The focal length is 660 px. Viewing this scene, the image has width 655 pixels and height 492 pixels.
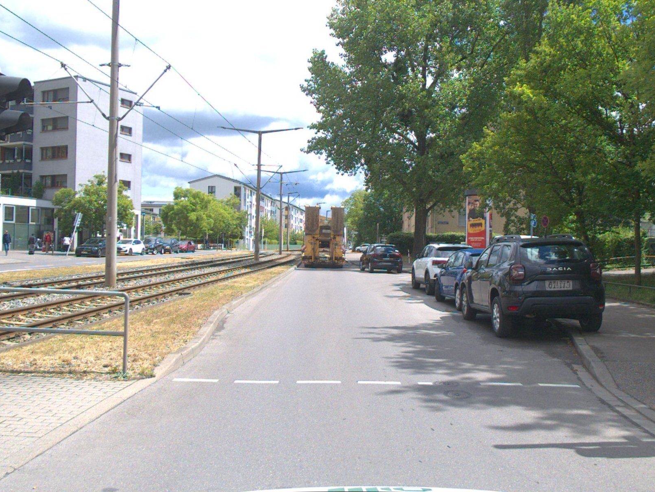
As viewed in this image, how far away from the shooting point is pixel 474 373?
811 centimetres

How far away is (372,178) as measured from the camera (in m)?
46.0

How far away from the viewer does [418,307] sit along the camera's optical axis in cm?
1648

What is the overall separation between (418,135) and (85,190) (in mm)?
28532

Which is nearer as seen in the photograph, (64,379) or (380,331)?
(64,379)

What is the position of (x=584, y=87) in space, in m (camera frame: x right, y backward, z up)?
(7.30, -18.56, 4.28)

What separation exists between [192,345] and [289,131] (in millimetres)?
43593

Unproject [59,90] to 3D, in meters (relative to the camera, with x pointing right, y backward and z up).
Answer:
(-27.30, -68.13, 15.10)

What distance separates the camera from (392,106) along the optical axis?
137 feet

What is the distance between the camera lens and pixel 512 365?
28.1 ft

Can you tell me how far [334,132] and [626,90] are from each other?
103ft

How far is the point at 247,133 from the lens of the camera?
51.9 meters

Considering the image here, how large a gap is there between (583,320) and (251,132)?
42704mm

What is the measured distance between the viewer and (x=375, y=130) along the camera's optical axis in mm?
43923

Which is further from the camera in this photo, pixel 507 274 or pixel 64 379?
pixel 507 274

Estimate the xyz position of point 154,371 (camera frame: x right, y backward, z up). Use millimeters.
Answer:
(-1979, -7659, -1373)

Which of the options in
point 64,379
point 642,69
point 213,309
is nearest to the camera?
point 64,379

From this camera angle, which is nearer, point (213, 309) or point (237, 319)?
point (237, 319)

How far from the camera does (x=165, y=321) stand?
12070mm

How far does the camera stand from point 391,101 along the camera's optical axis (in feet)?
140

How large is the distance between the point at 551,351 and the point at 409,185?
113 feet

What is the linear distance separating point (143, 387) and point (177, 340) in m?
2.78

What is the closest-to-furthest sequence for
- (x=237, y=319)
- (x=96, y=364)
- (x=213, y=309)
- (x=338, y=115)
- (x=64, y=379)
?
(x=64, y=379) → (x=96, y=364) → (x=237, y=319) → (x=213, y=309) → (x=338, y=115)
